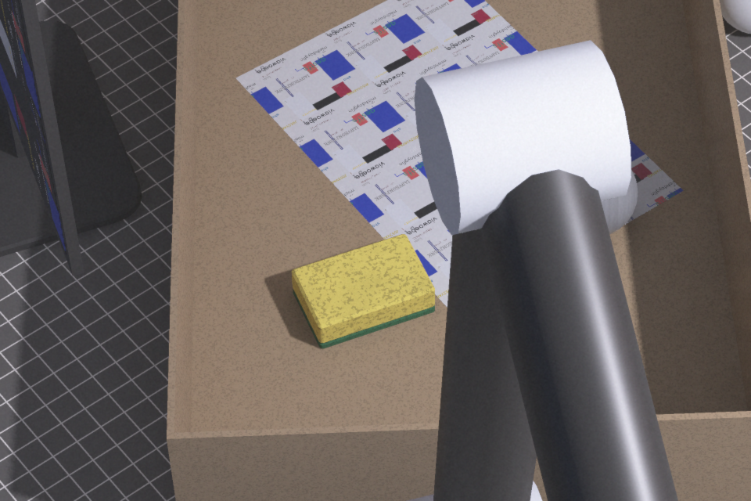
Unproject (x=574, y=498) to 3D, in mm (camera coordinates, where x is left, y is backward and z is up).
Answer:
(-87, -1055, -109)

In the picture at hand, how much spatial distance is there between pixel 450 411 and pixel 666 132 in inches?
24.16

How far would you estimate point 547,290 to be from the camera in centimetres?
106.7

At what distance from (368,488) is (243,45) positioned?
472mm

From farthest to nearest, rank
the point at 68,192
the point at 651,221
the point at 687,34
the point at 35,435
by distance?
the point at 687,34 → the point at 651,221 → the point at 35,435 → the point at 68,192

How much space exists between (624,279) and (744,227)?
0.123 meters

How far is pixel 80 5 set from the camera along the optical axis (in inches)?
76.98

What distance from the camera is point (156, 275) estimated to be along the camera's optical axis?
5.825ft

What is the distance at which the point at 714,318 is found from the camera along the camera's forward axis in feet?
5.698

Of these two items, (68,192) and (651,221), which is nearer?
(68,192)

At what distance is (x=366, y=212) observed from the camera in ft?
5.926

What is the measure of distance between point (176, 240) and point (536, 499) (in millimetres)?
341

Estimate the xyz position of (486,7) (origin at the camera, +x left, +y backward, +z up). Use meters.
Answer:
(-0.089, -1.940, 0.196)

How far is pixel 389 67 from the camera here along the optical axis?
6.234 feet

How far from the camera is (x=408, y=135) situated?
1.854 m

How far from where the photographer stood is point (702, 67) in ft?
6.039

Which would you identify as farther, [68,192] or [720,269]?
[720,269]

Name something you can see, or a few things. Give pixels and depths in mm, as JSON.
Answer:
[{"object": "sponge", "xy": [363, 290], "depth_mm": 1724}]
